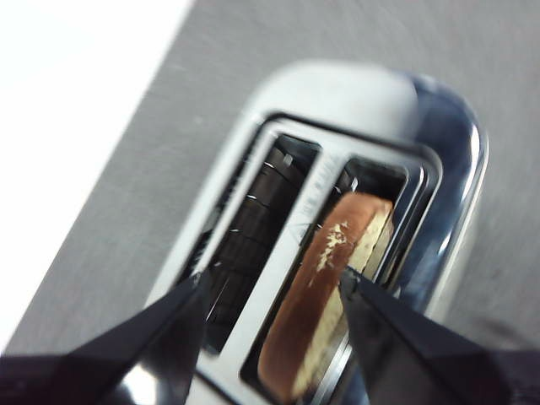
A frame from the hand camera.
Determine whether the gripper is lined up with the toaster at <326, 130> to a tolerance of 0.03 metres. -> no
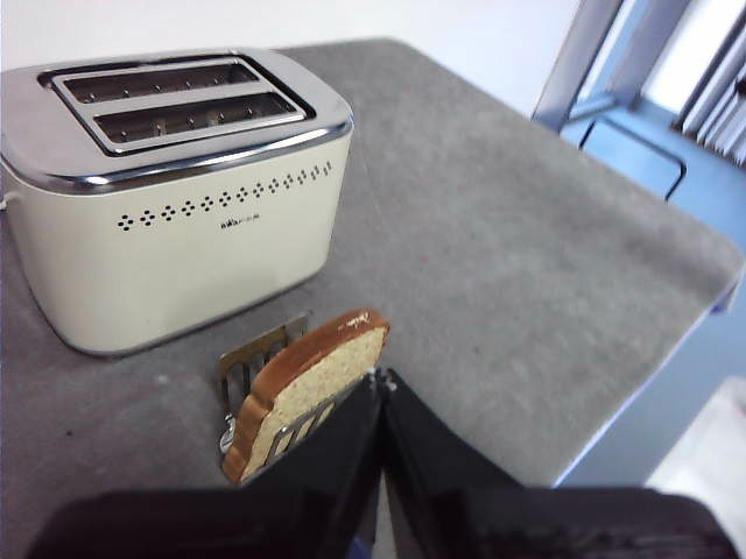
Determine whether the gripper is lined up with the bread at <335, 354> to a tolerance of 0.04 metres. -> no
